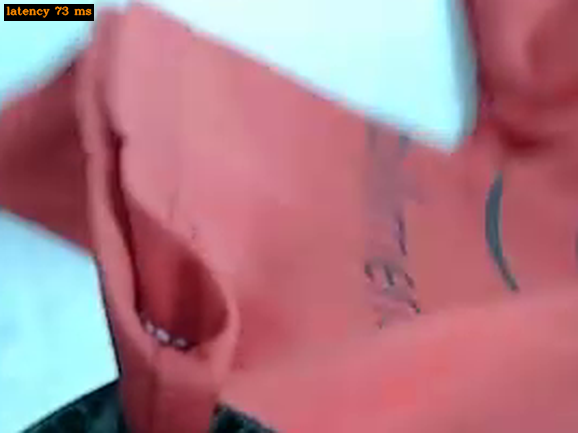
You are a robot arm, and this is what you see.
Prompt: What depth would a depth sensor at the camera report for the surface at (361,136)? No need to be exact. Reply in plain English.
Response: The distance between the lens and the surface at (361,136) is 0.29m.

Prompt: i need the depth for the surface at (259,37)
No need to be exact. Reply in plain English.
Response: Seen from the camera, the surface at (259,37) lies at a depth of 0.31m.

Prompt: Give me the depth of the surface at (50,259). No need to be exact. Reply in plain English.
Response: From where the picture was taken, the surface at (50,259) is about 0.30m away.

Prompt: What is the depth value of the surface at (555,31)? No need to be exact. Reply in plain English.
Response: The depth of the surface at (555,31) is 0.30m.

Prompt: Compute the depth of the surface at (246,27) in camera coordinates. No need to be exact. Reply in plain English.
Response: The surface at (246,27) appears at a camera distance of 0.31m.

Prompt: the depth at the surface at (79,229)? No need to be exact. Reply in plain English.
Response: The surface at (79,229) is at a depth of 0.30m.

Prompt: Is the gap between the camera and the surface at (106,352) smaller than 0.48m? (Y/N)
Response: Y.

